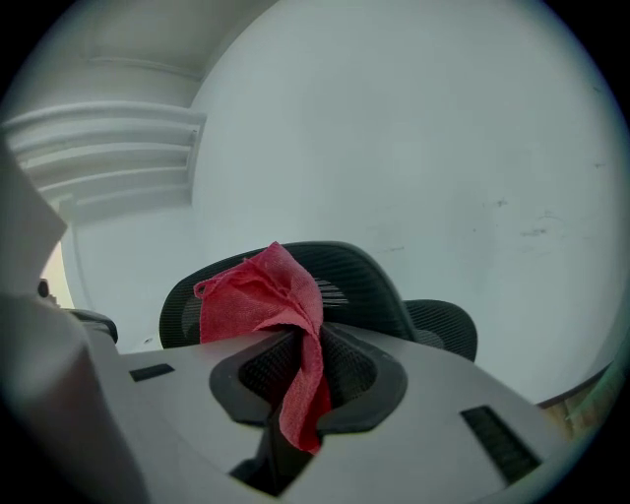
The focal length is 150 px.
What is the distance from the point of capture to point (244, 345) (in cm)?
7.1

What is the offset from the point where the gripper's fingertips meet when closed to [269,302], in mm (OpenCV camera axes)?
(-29, -11, 6)

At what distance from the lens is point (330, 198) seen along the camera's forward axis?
40.1cm

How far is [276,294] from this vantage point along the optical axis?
11.3 centimetres

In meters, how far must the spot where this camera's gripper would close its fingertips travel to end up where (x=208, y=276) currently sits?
0.15

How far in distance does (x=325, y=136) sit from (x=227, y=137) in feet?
1.83

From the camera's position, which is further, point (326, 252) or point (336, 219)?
point (336, 219)

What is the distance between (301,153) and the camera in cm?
40.7

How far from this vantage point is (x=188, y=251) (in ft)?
3.05

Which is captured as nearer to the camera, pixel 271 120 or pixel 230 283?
pixel 230 283

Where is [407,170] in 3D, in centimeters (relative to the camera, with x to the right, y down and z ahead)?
(21.1, -18.0, 28.5)

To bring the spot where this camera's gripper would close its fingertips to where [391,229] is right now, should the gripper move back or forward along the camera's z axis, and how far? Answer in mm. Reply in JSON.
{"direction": "forward", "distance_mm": 232}

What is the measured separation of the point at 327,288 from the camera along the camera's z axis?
0.401 feet

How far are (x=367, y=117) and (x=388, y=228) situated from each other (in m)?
0.29

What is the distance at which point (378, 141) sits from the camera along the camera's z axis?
29.6cm

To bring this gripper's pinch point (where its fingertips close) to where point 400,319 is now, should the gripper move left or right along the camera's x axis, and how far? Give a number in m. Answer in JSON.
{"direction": "right", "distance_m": 0.061}

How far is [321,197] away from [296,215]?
0.10 m

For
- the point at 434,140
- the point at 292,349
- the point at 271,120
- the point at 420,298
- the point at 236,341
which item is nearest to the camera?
the point at 236,341

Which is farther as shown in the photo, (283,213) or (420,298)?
(283,213)

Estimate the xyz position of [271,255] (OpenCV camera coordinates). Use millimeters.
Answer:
(-35, 5, 119)

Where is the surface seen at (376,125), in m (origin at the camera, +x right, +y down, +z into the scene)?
(0.151, -0.303, 0.285)

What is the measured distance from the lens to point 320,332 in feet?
0.33

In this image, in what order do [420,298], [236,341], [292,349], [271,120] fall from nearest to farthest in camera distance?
[236,341] → [292,349] → [420,298] → [271,120]

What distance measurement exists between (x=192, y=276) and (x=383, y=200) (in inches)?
16.06

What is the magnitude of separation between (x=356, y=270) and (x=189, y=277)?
231 millimetres

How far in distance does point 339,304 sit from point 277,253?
0.07 metres

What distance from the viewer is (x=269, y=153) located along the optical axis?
0.47 metres
